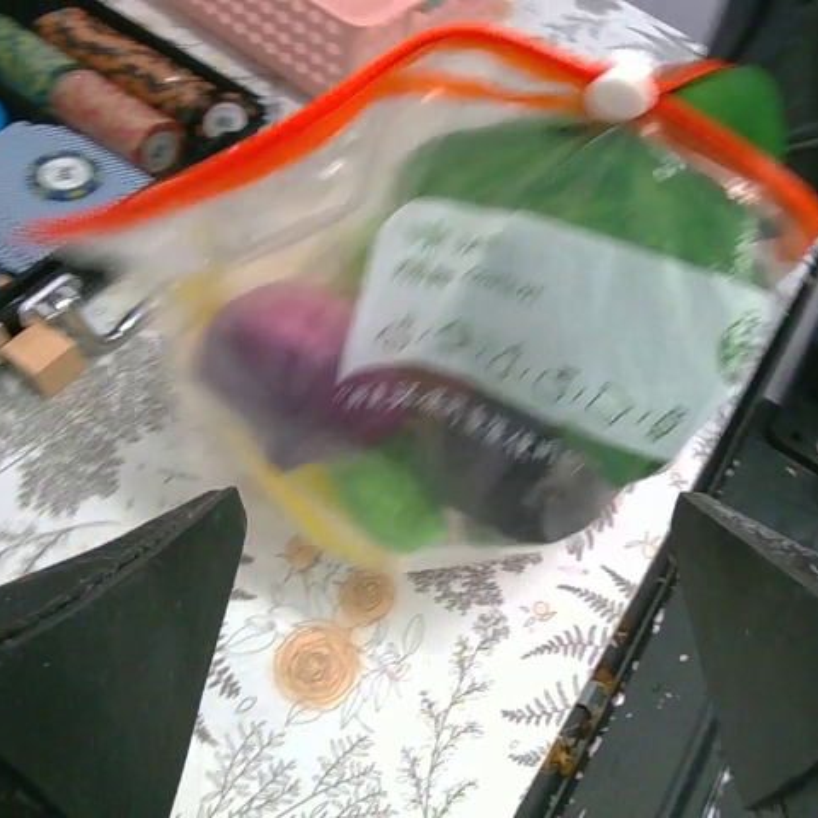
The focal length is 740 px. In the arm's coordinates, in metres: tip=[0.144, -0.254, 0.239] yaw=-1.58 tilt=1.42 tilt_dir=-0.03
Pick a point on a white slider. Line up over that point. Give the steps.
White slider: pixel (619, 94)
Spot straight below the gripper: (374, 706)
Error right in the image ≈ 0.036 m
Error up in the image ≈ 0.102 m
Image right, in the arm's axes = (cos(yaw), sin(yaw)) = (cos(-1.58), sin(-1.58)) = (-0.009, -1.000)
Image up, in the arm's axes = (-sin(yaw), cos(yaw)) = (1.000, -0.009)
Move = error right * image right + error up * image up = 0.036 * (-0.009, -1.000) + 0.102 * (1.000, -0.009) = (0.102, -0.037) m
Target = tip + move = (0.144, -0.254) + (0.102, -0.037) = (0.246, -0.291) m
Length of the move = sqrt(0.102^2 + (-0.037)^2) = 0.109 m
Lined up already (within 0.02 m)? 0.109 >= 0.02, so no
